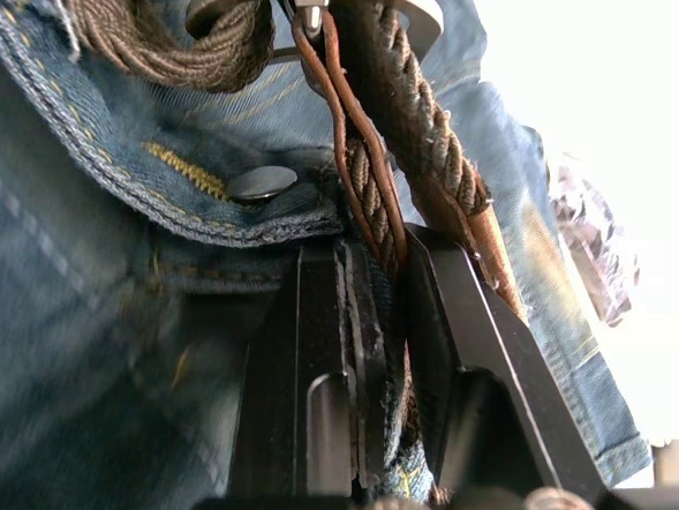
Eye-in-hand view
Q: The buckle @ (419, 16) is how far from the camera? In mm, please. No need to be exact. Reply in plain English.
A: About 90 mm from the camera.
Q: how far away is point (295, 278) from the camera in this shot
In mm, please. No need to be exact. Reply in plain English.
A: Depth: 76 mm.
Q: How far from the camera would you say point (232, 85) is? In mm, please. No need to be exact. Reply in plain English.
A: 100 mm, roughly.
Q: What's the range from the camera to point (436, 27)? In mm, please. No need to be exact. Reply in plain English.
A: I'd estimate 95 mm.
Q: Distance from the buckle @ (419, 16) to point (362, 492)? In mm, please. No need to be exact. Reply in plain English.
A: Roughly 87 mm in a straight line.
